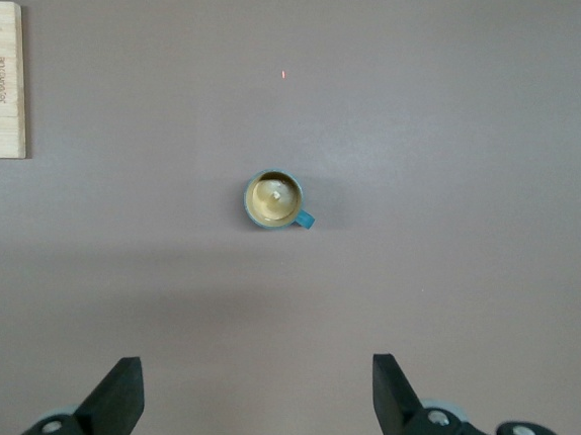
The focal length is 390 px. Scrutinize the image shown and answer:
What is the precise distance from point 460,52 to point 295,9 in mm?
268

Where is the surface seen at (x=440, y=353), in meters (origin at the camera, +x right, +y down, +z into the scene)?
(0.251, 0.228, 0.654)

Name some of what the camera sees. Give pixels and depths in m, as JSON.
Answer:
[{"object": "cup", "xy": [273, 199], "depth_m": 0.632}]

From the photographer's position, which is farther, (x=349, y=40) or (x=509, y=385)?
(x=509, y=385)

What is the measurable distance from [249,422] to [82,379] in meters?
0.29

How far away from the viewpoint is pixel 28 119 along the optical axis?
624 mm

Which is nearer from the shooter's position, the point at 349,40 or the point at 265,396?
the point at 349,40

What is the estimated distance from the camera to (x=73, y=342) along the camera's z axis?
0.65m

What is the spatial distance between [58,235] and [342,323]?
49.4 centimetres

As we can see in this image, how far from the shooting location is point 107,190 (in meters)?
0.63

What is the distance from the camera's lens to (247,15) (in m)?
0.61

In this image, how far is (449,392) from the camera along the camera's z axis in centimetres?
65.9

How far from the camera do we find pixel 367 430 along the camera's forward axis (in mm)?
664

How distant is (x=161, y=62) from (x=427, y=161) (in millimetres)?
453

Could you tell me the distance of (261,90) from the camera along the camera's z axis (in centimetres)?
62.2

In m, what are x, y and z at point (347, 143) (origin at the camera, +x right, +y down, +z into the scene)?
(0.091, -0.119, 0.629)

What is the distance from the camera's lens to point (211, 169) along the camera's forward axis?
0.63 meters
